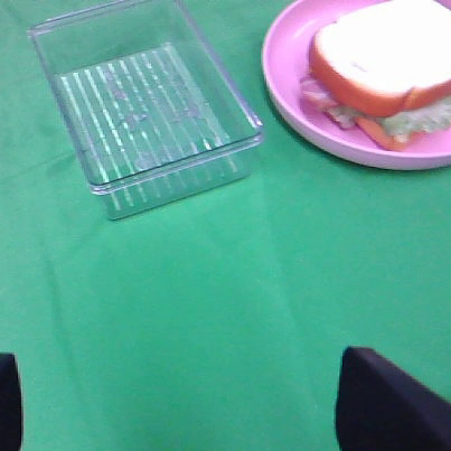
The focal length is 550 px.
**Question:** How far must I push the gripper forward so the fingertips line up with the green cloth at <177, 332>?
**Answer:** 22.6cm.

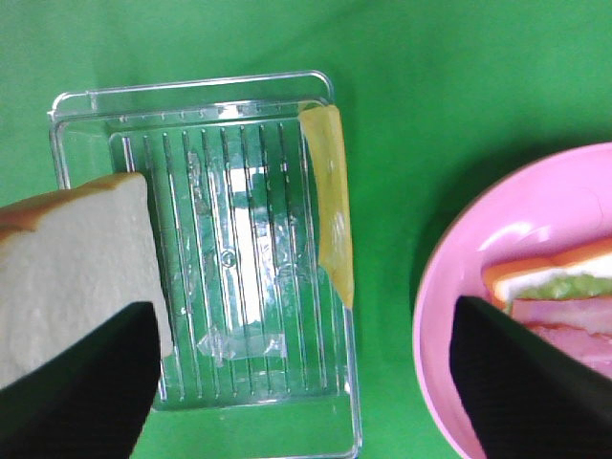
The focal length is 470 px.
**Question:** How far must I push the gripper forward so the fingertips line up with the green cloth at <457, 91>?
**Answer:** 16.5cm.

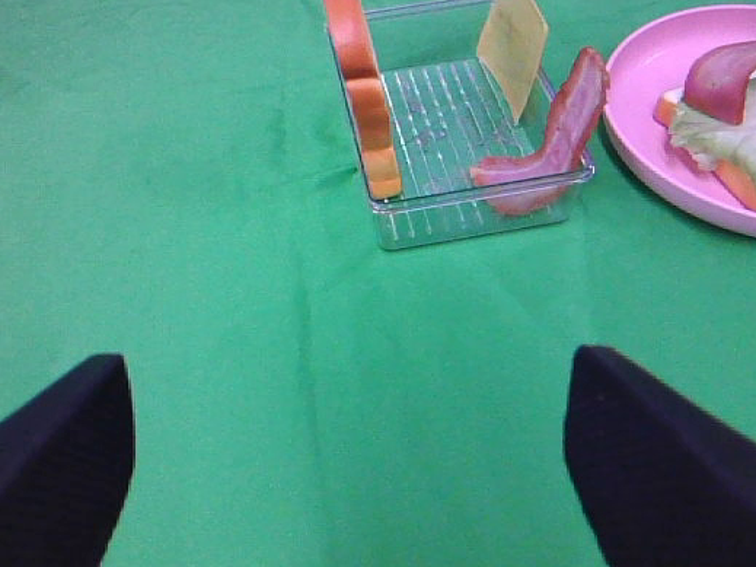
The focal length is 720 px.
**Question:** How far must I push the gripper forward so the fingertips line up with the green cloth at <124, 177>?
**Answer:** 38.2cm.

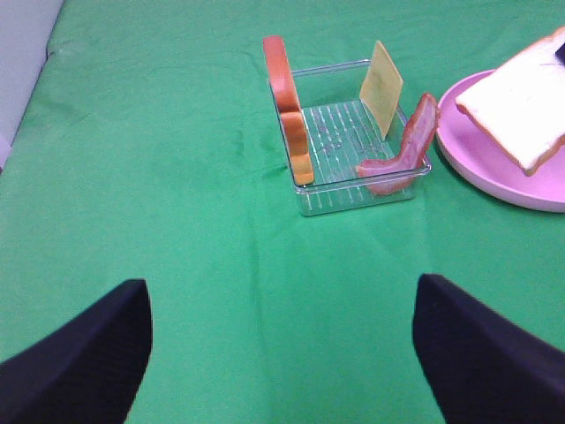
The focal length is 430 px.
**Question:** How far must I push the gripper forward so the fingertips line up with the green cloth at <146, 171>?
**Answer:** 38.2cm.

